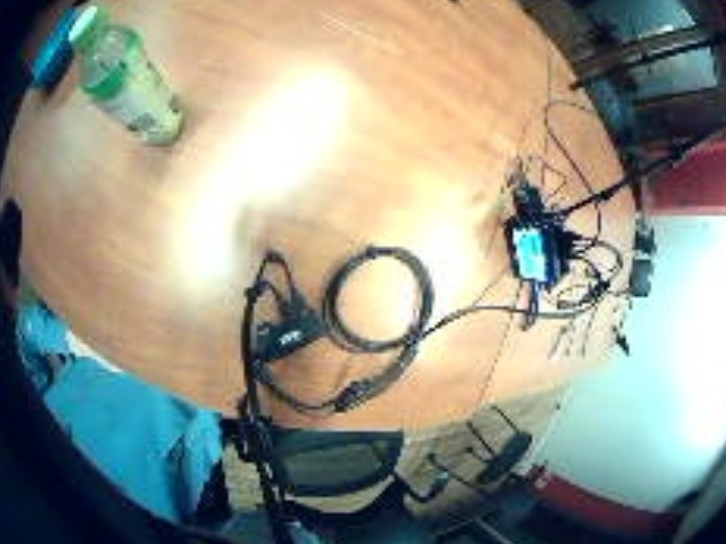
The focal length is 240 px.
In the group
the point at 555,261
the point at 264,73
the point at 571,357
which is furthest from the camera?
the point at 571,357

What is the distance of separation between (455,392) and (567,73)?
3.504 feet

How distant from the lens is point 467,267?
0.374 metres

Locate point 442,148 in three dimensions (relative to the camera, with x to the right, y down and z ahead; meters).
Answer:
(0.124, -0.196, 0.327)

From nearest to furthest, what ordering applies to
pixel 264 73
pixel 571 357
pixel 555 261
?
pixel 264 73 < pixel 555 261 < pixel 571 357

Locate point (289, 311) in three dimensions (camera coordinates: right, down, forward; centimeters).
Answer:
(-9.1, 5.0, 29.5)

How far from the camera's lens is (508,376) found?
46.7 centimetres

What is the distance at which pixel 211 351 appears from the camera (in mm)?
280

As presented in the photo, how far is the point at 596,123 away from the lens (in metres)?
0.507

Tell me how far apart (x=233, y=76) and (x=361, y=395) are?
1.541 feet

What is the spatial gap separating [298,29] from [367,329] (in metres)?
0.461

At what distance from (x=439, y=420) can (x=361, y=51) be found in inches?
26.51

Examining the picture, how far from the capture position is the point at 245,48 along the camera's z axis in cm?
21.8

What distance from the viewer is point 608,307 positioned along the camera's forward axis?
63.0 cm

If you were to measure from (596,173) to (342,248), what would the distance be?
0.890 metres

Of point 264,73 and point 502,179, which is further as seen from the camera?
point 502,179

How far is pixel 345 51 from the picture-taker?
0.256 m

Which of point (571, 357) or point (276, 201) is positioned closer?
point (276, 201)

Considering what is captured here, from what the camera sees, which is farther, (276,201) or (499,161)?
(499,161)

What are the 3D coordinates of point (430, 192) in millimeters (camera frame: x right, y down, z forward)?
(101, -120, 334)

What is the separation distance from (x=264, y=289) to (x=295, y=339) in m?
0.071

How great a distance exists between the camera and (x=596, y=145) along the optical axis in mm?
510

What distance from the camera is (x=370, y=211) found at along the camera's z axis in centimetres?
31.3
